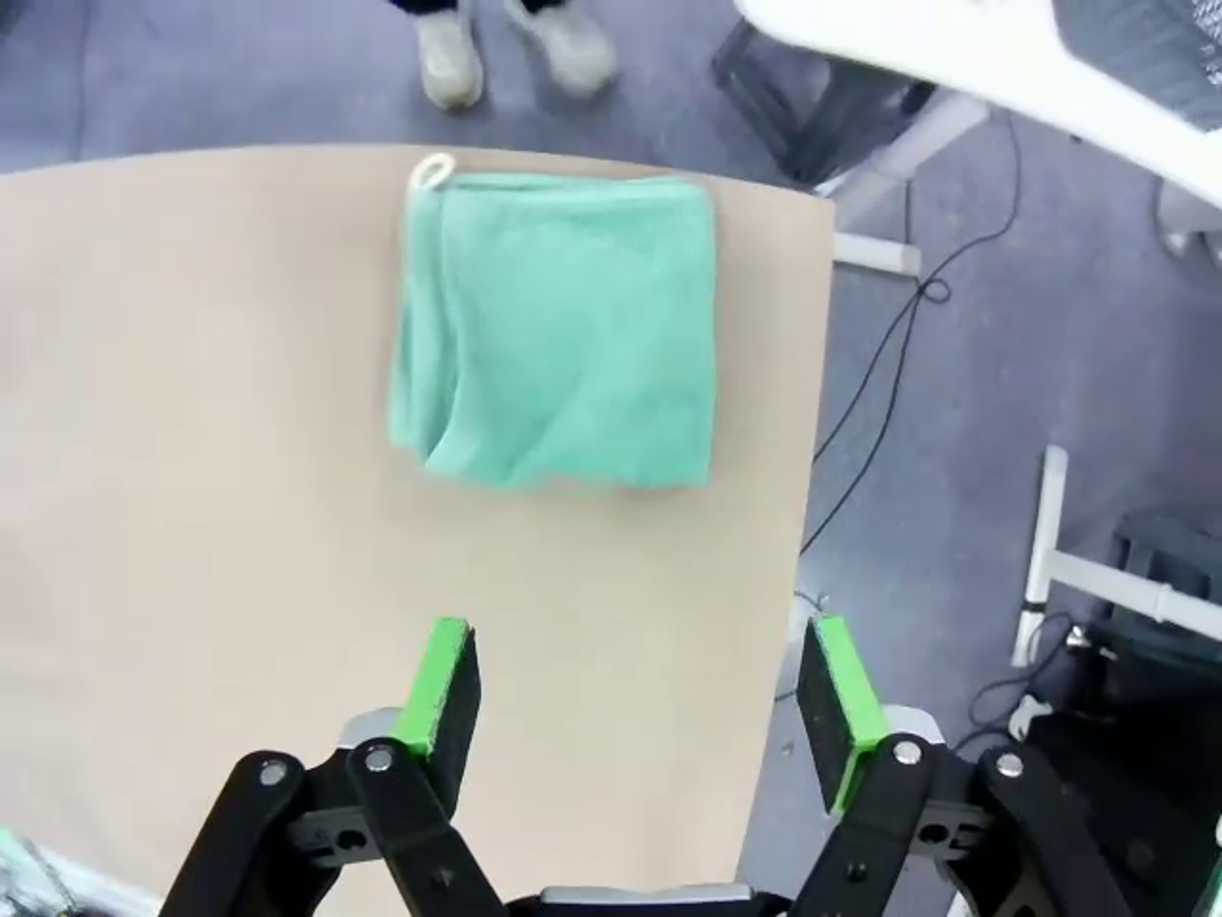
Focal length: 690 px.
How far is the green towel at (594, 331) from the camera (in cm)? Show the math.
Physical size ~ 17.6 cm
Edges: (400, 325), (715, 335)
Apparent size = sqrt((715 - 400)**2 + (335 - 325)**2) = 315 px
Depth = focal length * physical size / apparent size = 690 * 17.6 / 315 = 38.6 cm
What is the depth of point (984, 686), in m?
1.391
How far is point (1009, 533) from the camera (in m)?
1.367
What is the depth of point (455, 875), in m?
0.078
